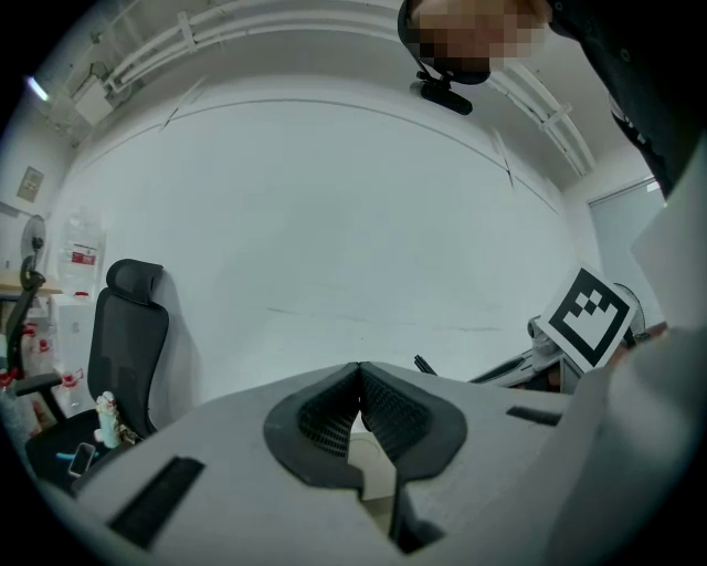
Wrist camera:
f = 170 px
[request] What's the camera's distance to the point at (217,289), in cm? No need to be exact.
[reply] Measured from the camera, the point at (217,289) is 51 cm away.
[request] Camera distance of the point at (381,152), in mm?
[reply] The distance from the camera to the point at (381,152) is 679 mm.
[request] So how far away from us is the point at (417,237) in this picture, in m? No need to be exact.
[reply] The camera sees the point at (417,237) at a depth of 0.65 m.
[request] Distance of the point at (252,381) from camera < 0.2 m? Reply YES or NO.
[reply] NO
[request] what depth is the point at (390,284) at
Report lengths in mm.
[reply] The point at (390,284) is at a depth of 612 mm.
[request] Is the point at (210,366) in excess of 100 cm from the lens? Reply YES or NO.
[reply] NO
